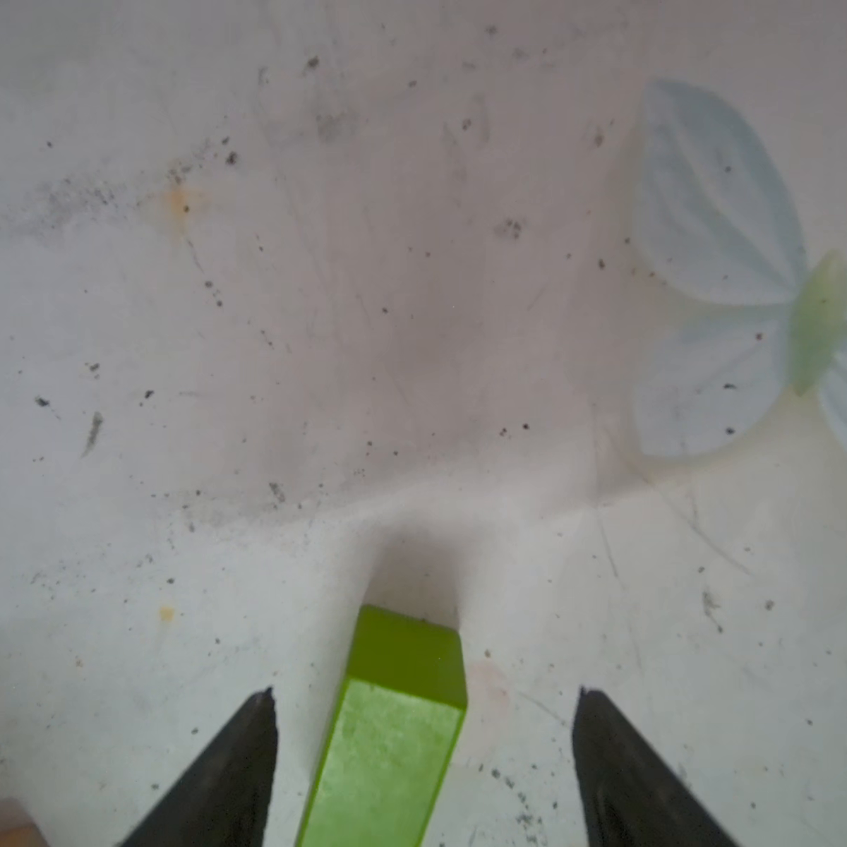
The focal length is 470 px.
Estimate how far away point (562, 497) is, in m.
0.13
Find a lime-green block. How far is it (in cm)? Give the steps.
Location: (404, 689)
Opposite edges: (332, 725), (450, 758)
Size in pixels = √((450 - 332)² + (758 - 725)²) = 123 px
Actual size ≈ 2.8 cm
Distance from the camera = focal length × actual size / size in pixels = 470 × 2.8 / 123 = 10.7 cm
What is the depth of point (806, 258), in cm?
11.7
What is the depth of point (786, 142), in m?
0.11
